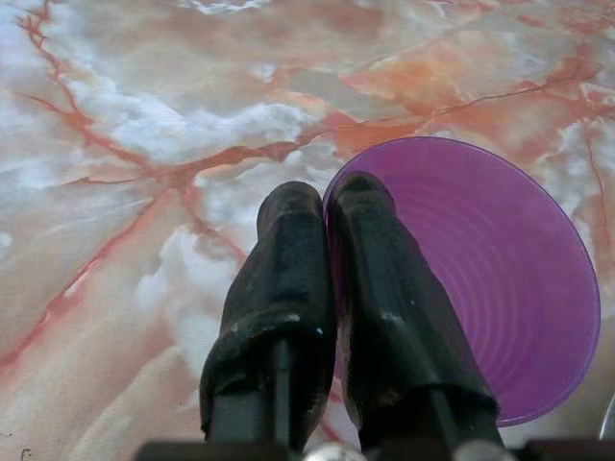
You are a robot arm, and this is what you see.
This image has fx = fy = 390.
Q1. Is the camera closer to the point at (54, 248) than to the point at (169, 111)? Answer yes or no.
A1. Yes

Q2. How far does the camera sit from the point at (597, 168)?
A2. It's about 27.0 cm away.

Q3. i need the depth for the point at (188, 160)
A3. 23.0 cm from the camera.

